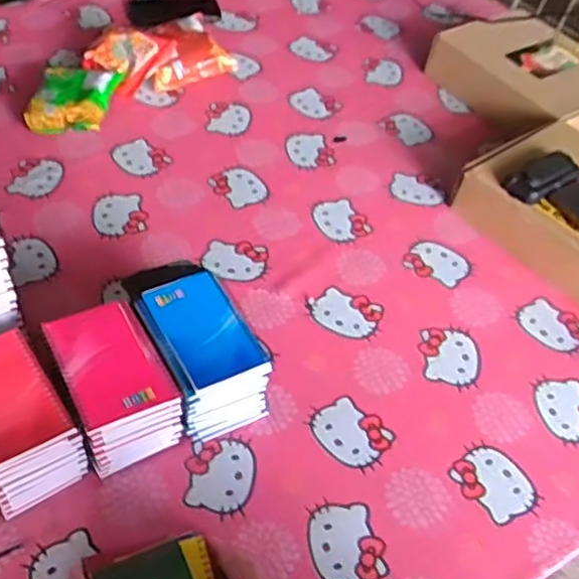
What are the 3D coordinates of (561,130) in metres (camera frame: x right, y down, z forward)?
(0.397, -0.232, 1.066)

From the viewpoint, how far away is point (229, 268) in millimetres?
853

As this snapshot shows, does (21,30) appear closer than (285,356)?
No

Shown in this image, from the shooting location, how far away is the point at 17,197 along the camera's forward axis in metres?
0.882

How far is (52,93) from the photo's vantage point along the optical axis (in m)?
0.959

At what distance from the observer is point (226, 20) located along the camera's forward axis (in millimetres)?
1287

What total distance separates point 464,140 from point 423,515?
0.666 meters

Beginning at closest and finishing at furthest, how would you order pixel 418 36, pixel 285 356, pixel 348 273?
pixel 285 356, pixel 348 273, pixel 418 36

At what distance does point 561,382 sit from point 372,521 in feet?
1.060

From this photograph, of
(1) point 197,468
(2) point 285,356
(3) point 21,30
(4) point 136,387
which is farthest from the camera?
(3) point 21,30

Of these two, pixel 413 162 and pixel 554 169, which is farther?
pixel 413 162

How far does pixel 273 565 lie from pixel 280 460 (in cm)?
11.4

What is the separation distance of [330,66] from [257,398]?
765mm

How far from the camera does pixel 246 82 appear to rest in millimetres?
1161

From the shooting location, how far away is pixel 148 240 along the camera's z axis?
864 mm

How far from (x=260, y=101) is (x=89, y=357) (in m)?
0.651

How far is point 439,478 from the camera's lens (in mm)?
708

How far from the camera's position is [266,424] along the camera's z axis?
27.90 inches

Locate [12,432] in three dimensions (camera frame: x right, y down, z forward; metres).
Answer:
(-0.251, 0.129, 0.547)

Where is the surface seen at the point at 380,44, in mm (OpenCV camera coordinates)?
(158, -450, 1292)

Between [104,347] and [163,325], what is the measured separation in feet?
0.221

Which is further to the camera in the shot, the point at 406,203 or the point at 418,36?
the point at 418,36

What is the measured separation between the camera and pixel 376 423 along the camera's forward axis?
739 mm
